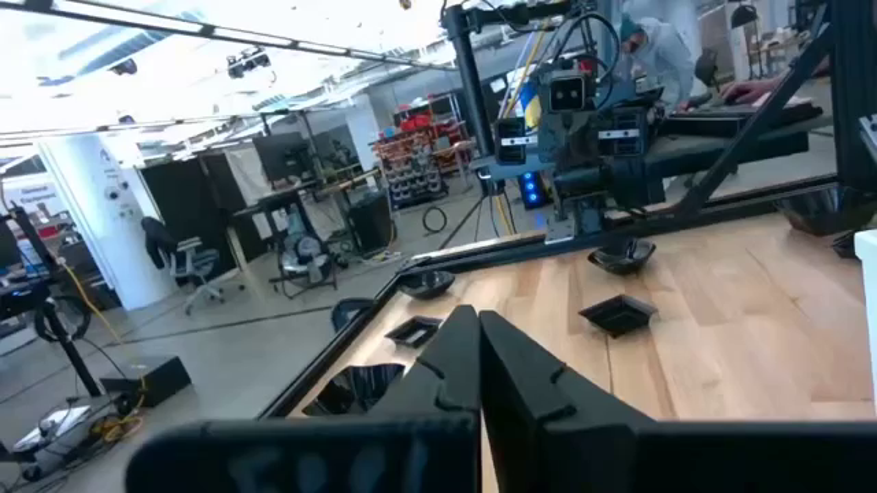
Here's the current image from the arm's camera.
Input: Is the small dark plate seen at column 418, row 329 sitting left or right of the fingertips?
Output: Easy: left.
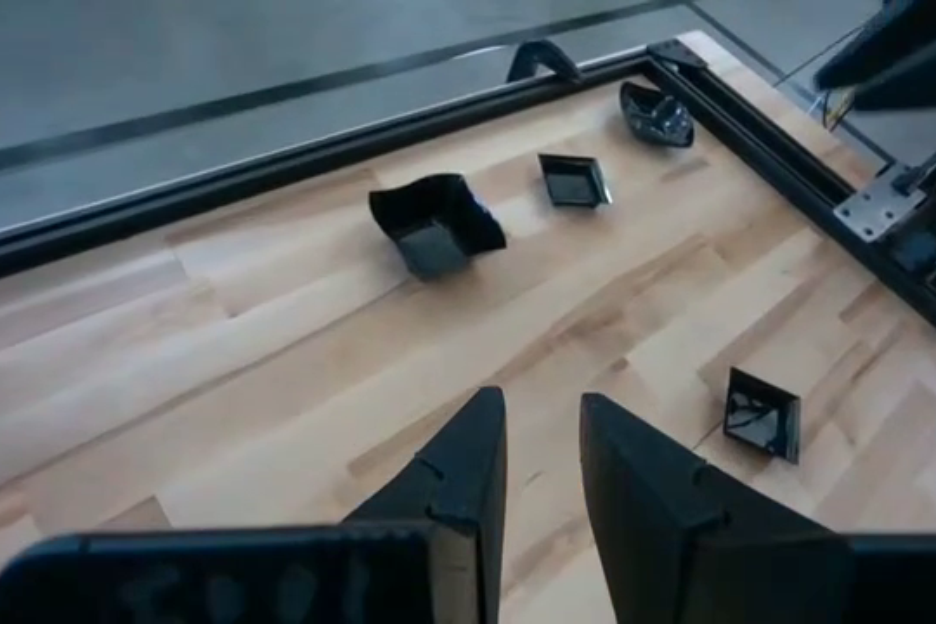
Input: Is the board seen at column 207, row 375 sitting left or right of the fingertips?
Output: Easy: left.
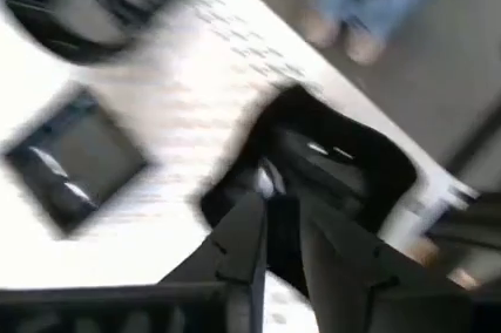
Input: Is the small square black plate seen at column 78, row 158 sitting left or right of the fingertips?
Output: Easy: left.
